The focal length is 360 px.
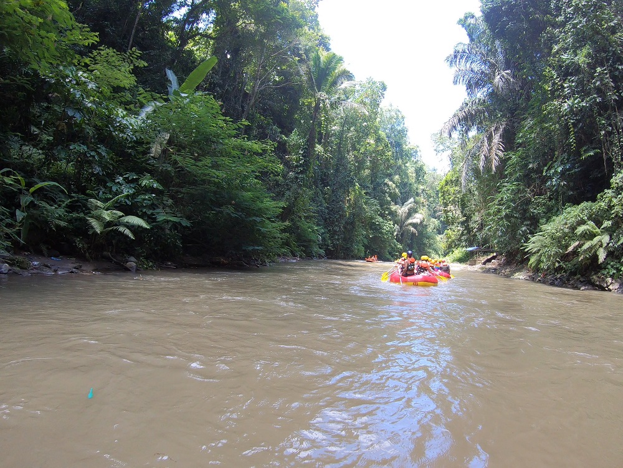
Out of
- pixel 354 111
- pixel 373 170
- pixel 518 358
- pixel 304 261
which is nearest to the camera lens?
pixel 518 358

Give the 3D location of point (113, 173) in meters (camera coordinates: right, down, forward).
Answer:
(-4.85, -1.47, 8.77)

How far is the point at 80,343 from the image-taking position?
3094 mm

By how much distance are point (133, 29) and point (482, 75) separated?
16250 millimetres

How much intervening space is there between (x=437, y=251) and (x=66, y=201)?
4410cm

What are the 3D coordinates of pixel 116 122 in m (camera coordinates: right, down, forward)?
(-4.65, -2.65, 8.52)

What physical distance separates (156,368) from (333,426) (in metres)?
1.45

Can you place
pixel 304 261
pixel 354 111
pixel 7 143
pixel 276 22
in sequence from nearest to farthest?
pixel 7 143, pixel 276 22, pixel 304 261, pixel 354 111

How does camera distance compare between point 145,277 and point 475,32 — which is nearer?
point 145,277

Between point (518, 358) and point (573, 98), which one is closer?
point (518, 358)

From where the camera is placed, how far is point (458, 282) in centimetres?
1176

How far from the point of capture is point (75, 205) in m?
7.79

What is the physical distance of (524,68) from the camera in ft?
52.0

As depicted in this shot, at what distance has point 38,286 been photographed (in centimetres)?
541

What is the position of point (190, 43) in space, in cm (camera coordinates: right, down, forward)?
(-646, -1011, 1906)

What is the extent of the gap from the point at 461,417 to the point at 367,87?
99.5ft

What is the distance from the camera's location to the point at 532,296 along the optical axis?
8445 millimetres

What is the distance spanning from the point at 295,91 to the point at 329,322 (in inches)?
754

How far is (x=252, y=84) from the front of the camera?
747 inches

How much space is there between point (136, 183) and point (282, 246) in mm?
7231

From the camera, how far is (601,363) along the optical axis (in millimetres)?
3480

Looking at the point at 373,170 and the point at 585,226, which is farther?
the point at 373,170

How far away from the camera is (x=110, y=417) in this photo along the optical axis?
2.02 metres
